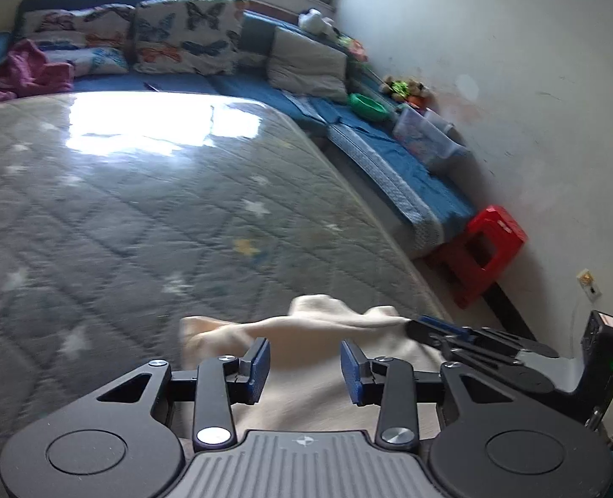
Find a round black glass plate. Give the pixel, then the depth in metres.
I don't see a round black glass plate.

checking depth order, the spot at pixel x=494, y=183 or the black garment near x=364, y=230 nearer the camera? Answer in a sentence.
The camera can't see the black garment from here.

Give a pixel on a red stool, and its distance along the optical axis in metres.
x=487, y=251, 1.59 m

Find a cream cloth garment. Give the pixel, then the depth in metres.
x=305, y=331, 0.21 m

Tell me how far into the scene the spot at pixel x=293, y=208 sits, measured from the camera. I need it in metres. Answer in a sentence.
It's roughly 0.36 m from the lens.

